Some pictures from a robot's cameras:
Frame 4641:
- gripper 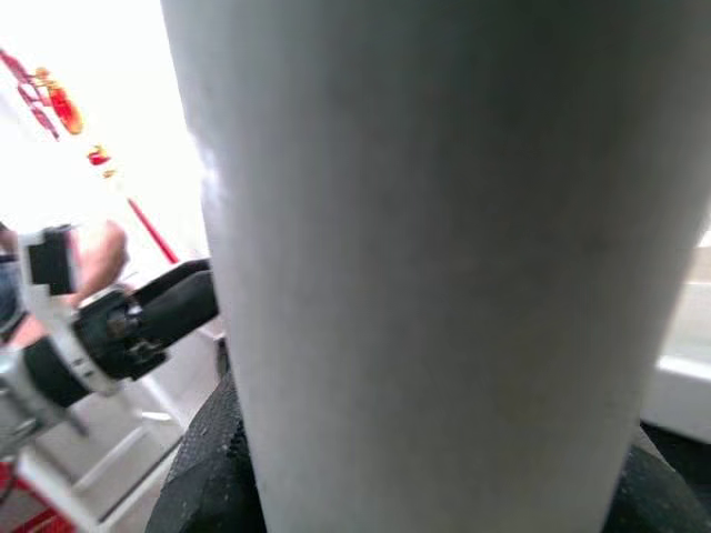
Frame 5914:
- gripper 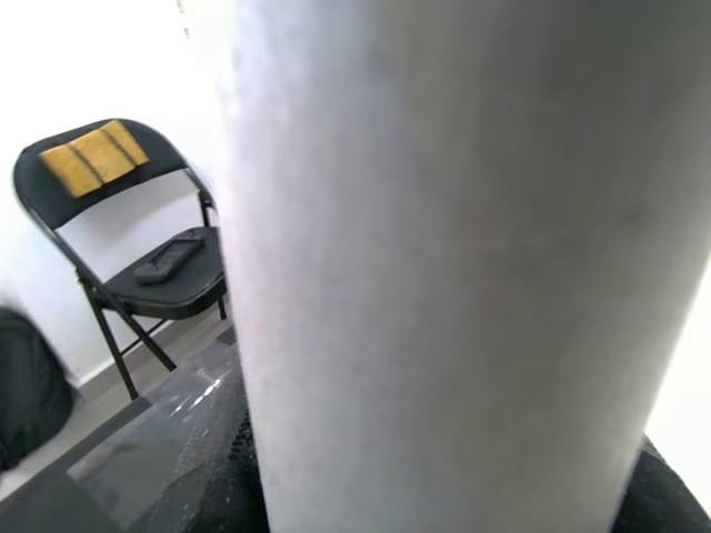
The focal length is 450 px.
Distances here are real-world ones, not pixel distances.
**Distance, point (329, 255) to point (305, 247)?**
around 0.3 cm

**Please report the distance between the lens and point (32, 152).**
around 98.9 cm

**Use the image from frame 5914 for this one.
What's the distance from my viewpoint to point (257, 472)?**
around 6.5 cm

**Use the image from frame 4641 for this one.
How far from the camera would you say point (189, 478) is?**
around 6.3 cm

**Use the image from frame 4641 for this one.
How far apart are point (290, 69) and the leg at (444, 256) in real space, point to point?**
around 2.6 cm

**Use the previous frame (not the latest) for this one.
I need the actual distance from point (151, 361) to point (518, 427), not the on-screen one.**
around 26.4 cm

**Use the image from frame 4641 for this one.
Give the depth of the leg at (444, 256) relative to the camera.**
around 5.1 cm

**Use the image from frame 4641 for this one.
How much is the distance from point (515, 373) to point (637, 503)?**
around 2.9 cm

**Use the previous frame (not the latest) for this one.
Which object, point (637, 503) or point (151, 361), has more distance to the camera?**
point (151, 361)

